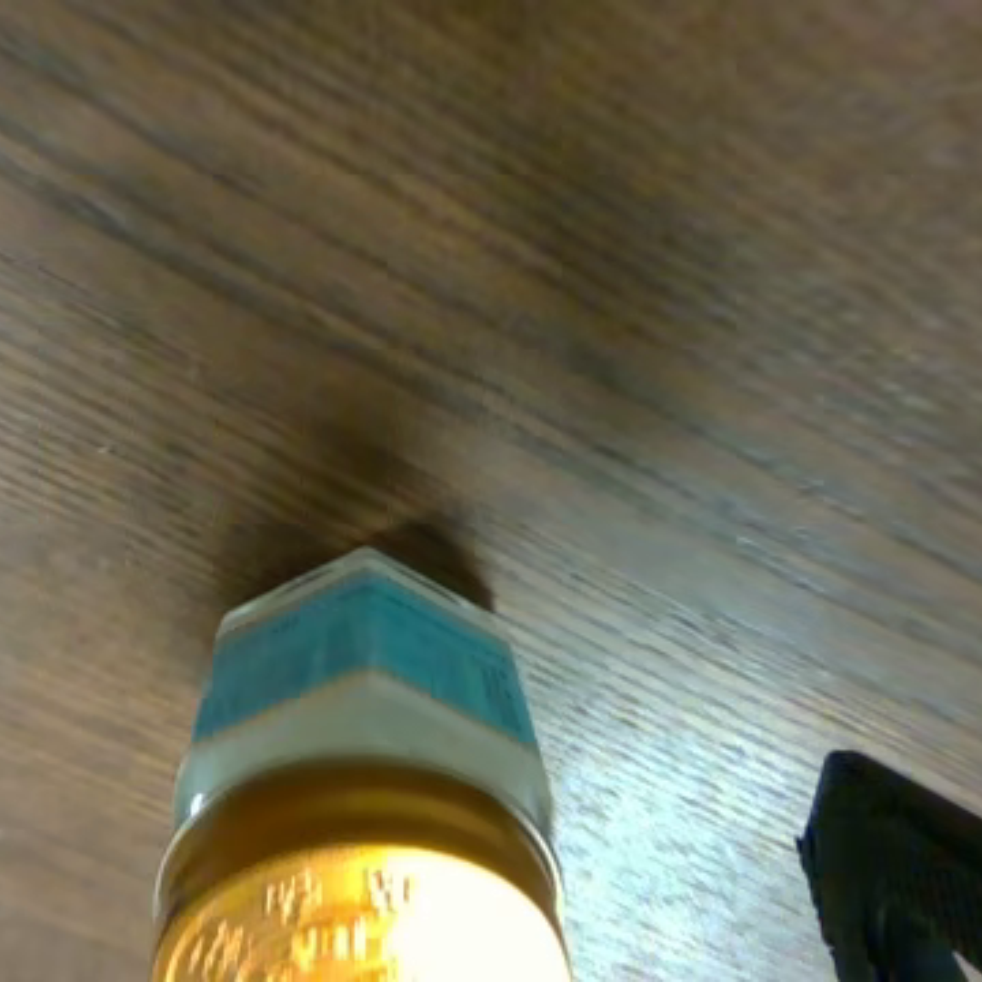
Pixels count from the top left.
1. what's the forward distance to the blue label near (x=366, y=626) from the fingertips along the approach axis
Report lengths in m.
0.011 m
